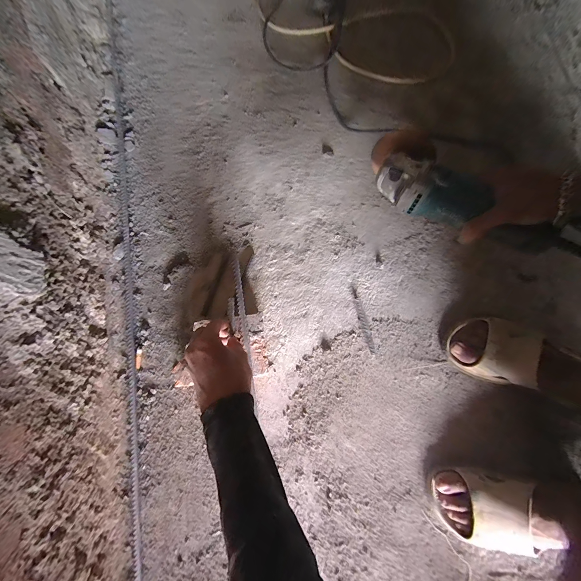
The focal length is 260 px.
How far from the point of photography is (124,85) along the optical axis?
58.3cm

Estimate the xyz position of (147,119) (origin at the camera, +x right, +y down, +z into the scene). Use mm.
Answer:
(-311, -371, 571)

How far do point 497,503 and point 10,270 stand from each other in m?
0.708

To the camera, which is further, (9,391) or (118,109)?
(118,109)

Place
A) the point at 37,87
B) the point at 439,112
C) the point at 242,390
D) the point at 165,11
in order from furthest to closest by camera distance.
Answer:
the point at 165,11
the point at 439,112
the point at 37,87
the point at 242,390

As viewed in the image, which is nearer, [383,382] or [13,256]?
[13,256]

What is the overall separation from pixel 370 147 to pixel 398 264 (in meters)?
0.246

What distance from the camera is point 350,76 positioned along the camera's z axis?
0.577m

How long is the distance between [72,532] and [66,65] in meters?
0.745

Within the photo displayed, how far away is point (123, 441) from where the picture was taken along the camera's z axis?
0.444 meters

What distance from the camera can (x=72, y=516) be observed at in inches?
13.62

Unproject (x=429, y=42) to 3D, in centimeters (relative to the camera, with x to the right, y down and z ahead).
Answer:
(32.6, -58.2, 62.0)

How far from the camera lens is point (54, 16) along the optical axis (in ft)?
1.555

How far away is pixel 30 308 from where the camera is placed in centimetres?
32.3

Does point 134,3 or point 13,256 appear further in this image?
point 134,3

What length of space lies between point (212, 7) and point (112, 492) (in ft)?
3.336

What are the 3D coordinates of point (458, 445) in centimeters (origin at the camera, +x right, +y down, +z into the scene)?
(27.7, 25.5, 43.5)

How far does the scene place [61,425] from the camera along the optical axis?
0.348m

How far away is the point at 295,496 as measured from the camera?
425 millimetres

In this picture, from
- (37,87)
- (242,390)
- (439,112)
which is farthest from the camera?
(439,112)

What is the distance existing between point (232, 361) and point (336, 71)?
0.650 metres

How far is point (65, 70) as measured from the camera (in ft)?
1.553

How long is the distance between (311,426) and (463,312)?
1.092 ft
